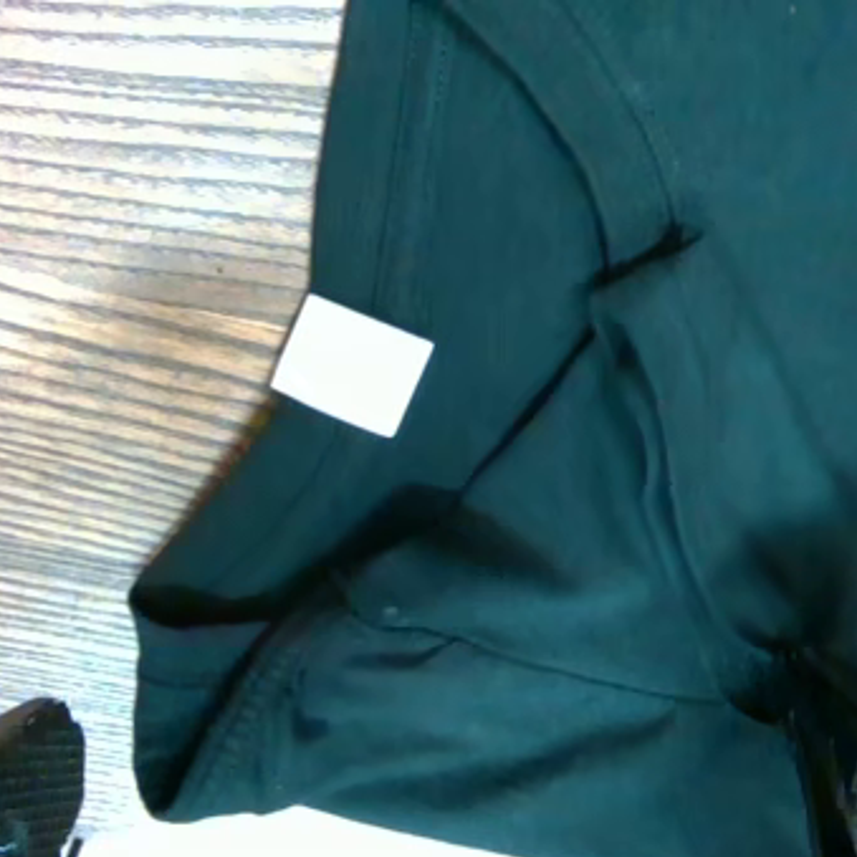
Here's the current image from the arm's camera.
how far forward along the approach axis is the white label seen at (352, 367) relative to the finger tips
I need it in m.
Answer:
0.134 m.
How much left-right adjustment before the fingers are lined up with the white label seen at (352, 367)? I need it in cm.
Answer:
Left 3.2 cm.
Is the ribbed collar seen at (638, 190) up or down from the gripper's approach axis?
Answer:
Up.
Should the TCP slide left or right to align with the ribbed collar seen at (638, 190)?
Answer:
Right.
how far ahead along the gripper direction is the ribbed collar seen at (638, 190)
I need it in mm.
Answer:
151 mm.
